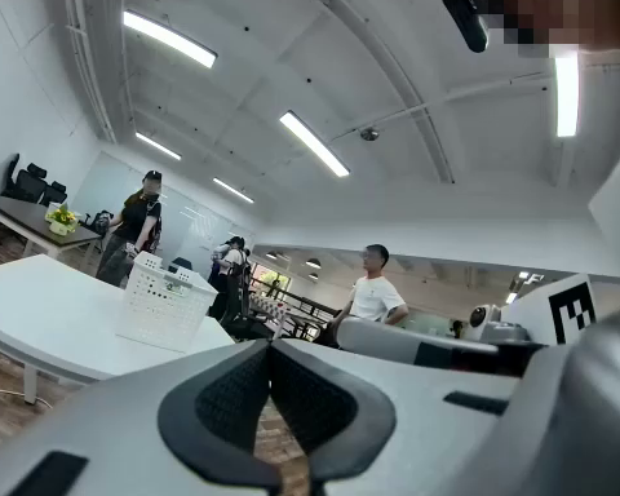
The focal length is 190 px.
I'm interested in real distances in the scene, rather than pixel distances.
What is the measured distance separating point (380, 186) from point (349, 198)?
2.322 feet

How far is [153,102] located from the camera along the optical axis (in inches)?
113.32

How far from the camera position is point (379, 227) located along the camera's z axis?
342.3 centimetres

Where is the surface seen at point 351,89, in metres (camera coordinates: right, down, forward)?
(0.624, -2.022, 2.131)

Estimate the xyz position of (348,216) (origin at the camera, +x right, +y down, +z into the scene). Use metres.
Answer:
(0.783, -0.641, 3.980)

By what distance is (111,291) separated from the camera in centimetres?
51.0

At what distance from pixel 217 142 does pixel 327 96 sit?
317.7cm

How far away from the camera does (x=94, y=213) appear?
295.8 centimetres

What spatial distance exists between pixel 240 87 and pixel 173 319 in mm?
3547

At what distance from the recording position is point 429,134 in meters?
2.189

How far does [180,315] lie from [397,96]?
270.7cm

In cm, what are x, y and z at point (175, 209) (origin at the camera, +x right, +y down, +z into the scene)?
(-368.3, -107.9, 448.2)

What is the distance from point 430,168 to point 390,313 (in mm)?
2604

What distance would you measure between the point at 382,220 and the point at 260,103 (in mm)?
2915

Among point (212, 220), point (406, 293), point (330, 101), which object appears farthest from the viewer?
point (406, 293)

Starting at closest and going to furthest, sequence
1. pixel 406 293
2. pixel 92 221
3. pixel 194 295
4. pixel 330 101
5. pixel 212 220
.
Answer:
pixel 194 295 → pixel 330 101 → pixel 92 221 → pixel 212 220 → pixel 406 293

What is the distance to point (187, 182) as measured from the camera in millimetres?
4703

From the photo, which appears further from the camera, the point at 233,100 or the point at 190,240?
the point at 190,240

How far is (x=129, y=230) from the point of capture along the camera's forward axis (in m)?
1.307

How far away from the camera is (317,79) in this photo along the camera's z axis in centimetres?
210.7

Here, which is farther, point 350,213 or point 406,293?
point 406,293

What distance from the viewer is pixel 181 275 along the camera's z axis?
682mm

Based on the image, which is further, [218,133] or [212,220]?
[212,220]
